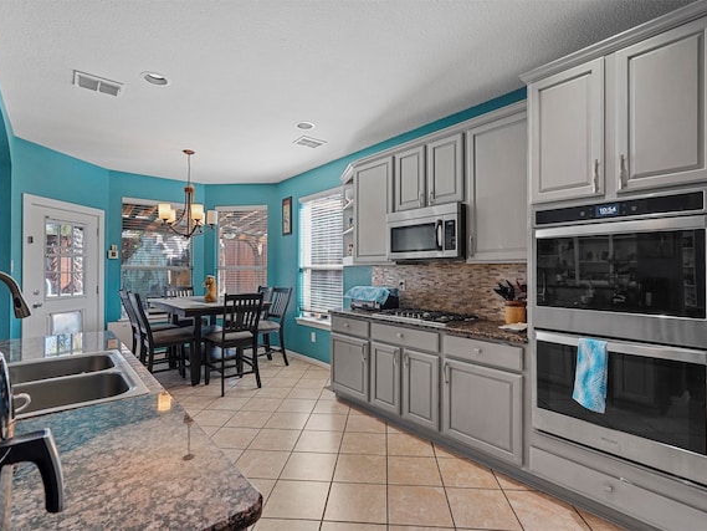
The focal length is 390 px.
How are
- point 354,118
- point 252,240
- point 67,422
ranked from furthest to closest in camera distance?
point 252,240 → point 354,118 → point 67,422

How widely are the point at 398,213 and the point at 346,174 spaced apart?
3.22ft

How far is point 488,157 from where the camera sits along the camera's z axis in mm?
2641

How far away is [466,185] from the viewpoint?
2783 mm

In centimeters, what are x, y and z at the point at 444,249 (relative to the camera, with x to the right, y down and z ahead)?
(65, -12, 282)

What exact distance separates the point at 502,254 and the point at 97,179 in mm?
4876

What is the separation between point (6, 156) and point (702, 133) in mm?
4905

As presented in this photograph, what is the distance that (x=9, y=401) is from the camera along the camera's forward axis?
23.2 inches

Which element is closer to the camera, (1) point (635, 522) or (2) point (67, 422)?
(2) point (67, 422)

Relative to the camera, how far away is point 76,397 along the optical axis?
55.8 inches

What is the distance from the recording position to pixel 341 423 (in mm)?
3101

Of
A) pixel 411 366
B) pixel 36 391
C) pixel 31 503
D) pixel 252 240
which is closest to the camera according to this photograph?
pixel 31 503

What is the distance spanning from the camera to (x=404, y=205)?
324 cm

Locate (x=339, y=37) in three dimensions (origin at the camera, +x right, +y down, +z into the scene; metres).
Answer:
(-0.07, -1.27, 2.19)

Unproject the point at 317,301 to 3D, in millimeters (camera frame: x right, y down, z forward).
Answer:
(-455, 457, 5003)

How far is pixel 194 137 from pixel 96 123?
798 millimetres

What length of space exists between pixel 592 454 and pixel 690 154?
1.43 metres

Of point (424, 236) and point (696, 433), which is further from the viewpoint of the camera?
point (424, 236)

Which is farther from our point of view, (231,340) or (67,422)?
(231,340)

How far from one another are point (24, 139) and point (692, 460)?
5.60 m

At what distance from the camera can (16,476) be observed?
736 millimetres

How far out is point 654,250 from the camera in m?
1.71

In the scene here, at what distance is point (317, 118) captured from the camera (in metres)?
3.36
